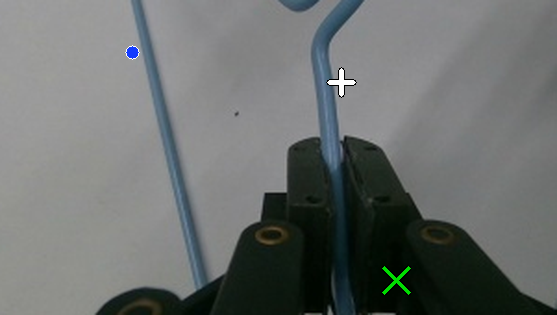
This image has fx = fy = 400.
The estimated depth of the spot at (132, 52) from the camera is 198 millimetres.
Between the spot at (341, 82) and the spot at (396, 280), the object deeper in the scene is the spot at (341, 82).
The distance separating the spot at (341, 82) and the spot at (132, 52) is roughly 104 millimetres.
